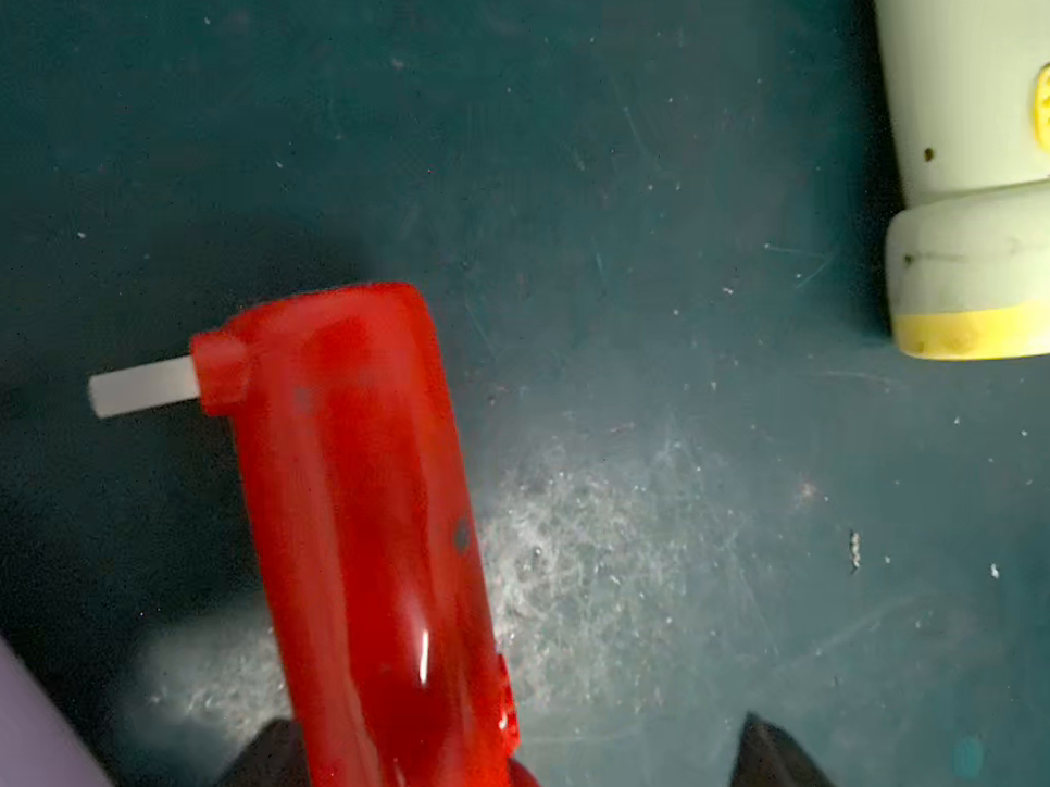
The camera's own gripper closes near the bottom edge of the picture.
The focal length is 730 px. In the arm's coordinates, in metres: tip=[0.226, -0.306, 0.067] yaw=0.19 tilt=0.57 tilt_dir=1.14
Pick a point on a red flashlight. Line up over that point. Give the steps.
Red flashlight: pixel (382, 581)
Spot straight below the gripper: (489, 715)
Offset right in the picture ≈ -0.016 m
Offset up in the picture ≈ 0.020 m
Picture right, in the arm's axes = (cos(yaw), sin(yaw)) = (cos(0.19), sin(0.19)) = (0.982, 0.189)
Picture up, in the arm's axes = (-sin(yaw), cos(yaw)) = (-0.189, 0.982)
Move = offset right × picture right + offset up × picture up = -0.016 × (0.982, 0.189) + 0.020 × (-0.189, 0.982) = (-0.019, 0.017) m
Target = tip + move = (0.226, -0.306) + (-0.019, 0.017) = (0.207, -0.289) m
Length of the move = √((-0.019)² + 0.017²) = 0.025 m
Lined up before the move (within 0.02 m)? 0.025 ≥ 0.02, so no
